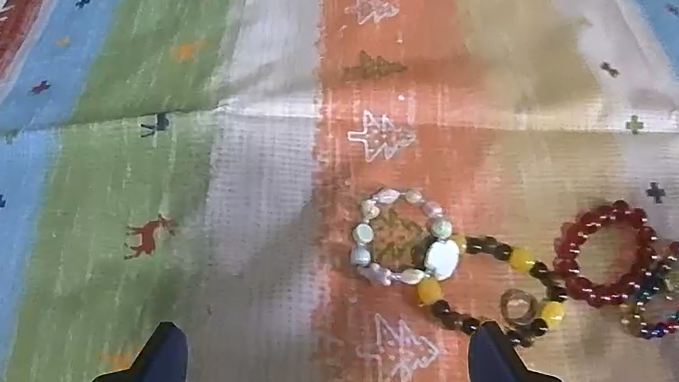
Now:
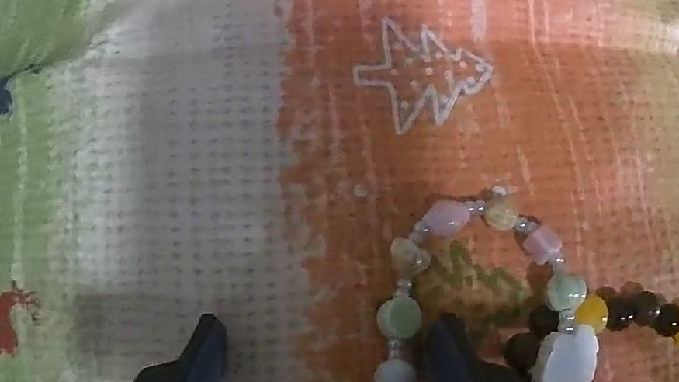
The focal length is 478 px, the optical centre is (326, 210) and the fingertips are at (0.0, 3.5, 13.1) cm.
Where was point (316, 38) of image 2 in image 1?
[332, 116]
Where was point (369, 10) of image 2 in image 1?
[358, 106]
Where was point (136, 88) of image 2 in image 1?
[243, 128]
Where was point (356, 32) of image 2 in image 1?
[351, 116]
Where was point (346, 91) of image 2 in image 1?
[344, 142]
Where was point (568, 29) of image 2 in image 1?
[458, 118]
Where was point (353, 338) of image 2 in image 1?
[341, 240]
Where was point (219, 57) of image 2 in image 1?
[285, 120]
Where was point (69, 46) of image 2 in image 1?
[200, 104]
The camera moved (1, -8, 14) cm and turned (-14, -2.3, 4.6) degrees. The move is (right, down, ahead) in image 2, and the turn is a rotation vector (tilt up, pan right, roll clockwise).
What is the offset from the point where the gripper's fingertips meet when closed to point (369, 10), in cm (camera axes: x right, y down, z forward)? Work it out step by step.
Same point in image 1: (358, 106)
Lens distortion: too large to triangulate
Estimated depth ≈ 14.1 cm
Right of the camera ≈ 1.4 cm
Down from the camera ≈ -6.3 cm
From the fingertips = (right, down, depth) - fingertips = (1.4, -6.3, 14.1) - (0.0, 3.5, 13.1) = (1.4, -9.8, 1.0) cm
Between the fingers? no
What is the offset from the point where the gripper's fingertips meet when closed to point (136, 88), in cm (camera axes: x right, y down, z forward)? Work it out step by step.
Same point in image 1: (243, 128)
Lens distortion: too large to triangulate
Estimated depth ≈ 13.9 cm
Right of the camera ≈ -6.0 cm
Down from the camera ≈ -3.9 cm
From the fingertips = (right, down, depth) - fingertips = (-6.0, -3.9, 13.9) - (0.0, 3.5, 13.1) = (-6.0, -7.4, 0.8) cm
Between the fingers? no
